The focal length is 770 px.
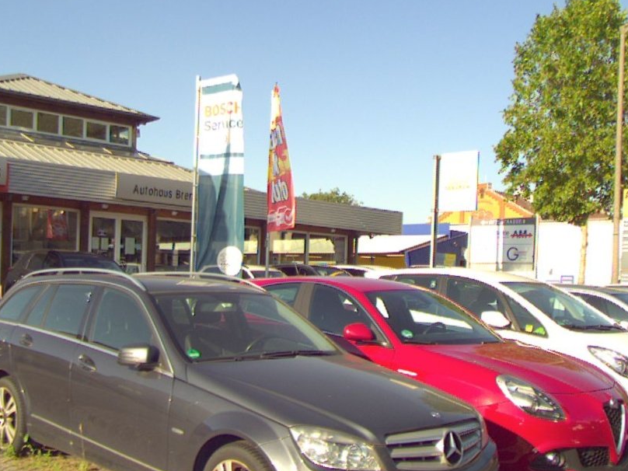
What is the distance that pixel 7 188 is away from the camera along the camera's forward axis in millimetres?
16692

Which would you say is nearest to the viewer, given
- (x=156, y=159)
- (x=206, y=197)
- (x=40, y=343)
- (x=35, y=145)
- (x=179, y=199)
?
(x=40, y=343)

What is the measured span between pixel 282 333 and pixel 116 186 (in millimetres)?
14323

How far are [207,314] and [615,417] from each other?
302 cm

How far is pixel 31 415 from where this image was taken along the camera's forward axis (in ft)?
18.0

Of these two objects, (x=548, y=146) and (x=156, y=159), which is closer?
(x=156, y=159)

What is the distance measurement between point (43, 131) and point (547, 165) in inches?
911

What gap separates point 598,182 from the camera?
39726mm

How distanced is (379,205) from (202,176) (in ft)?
35.7

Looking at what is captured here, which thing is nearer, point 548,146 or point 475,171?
point 475,171

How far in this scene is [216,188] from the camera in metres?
16.0

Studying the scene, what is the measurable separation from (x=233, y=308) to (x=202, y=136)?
448 inches

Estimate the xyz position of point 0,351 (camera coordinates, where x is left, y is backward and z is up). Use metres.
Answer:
(2.52, -5.91, -0.89)

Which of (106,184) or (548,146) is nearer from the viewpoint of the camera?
(106,184)

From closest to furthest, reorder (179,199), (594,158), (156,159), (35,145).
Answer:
1. (179,199)
2. (35,145)
3. (156,159)
4. (594,158)

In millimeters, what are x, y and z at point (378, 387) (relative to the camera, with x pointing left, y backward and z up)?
(-345, -4251, -803)

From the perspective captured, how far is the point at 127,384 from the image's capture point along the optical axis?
4.61m

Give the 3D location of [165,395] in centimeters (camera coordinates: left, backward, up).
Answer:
(87, -439, -89)

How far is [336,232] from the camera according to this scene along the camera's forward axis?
1035 inches

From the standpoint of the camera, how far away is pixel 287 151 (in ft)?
55.4

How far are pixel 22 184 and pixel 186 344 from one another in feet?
45.3

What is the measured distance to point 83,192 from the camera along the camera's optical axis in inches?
712

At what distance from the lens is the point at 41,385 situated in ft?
17.6
